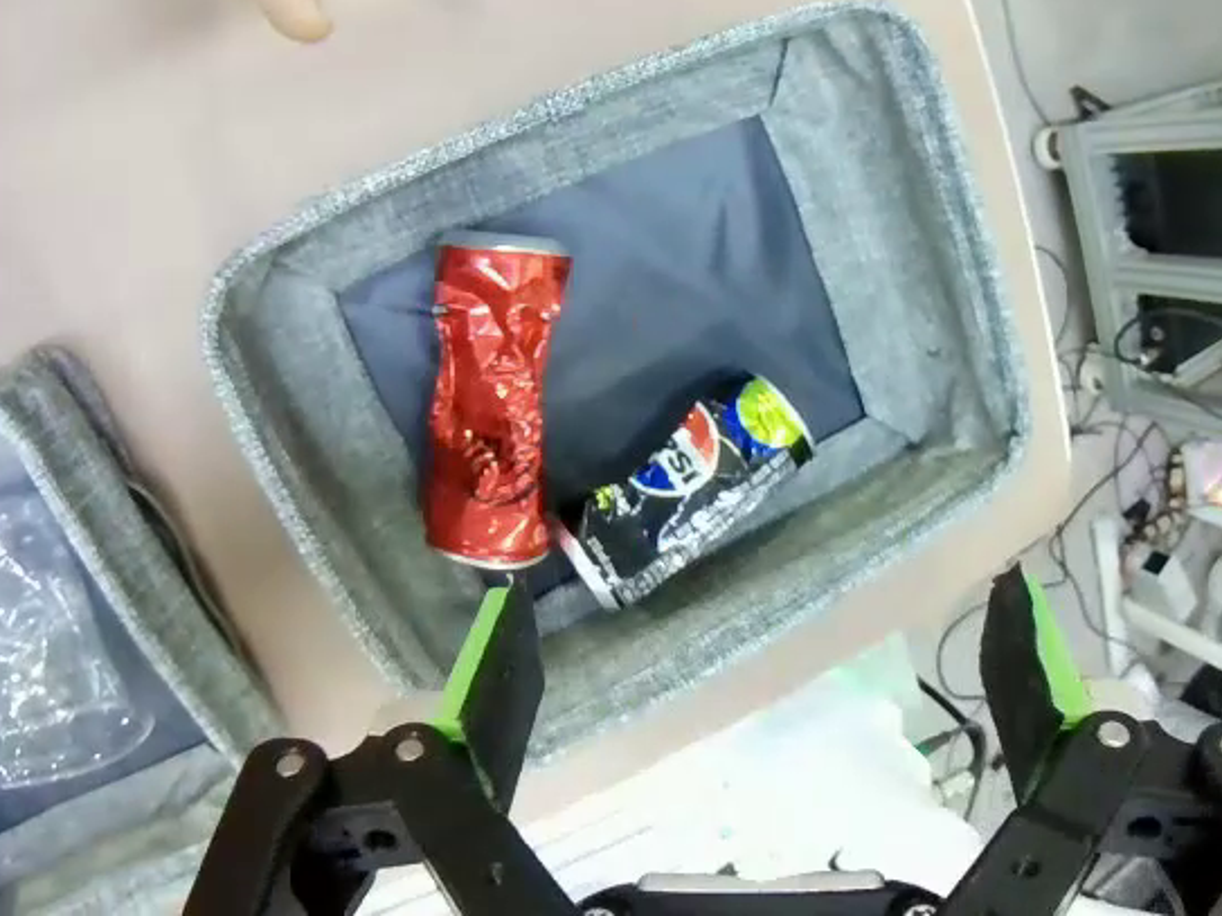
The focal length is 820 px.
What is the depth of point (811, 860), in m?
0.477
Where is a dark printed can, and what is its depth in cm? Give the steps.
Pixel: (687, 489)
Edges: (583, 583), (791, 403)
Apparent span = √((791 - 583)² + (583 - 403)²) = 275 px
Physical span ≈ 11.4 cm
Distance from the camera = focal length × physical span / apparent span = 820 × 11.4 / 275 = 34.0 cm
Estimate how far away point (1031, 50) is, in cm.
149.2
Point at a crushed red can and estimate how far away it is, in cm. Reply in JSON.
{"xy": [493, 430], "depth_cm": 29.3}
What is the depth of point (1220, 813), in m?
0.077
